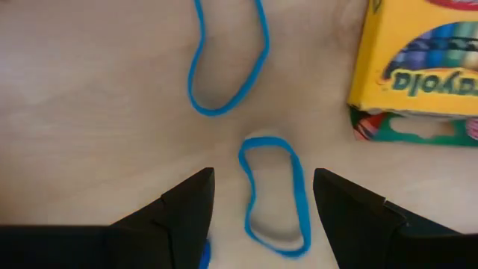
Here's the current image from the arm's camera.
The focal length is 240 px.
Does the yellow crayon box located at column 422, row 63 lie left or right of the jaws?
right
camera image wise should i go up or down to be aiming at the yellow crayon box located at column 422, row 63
up
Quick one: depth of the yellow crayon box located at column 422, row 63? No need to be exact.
approx. 0.09 metres
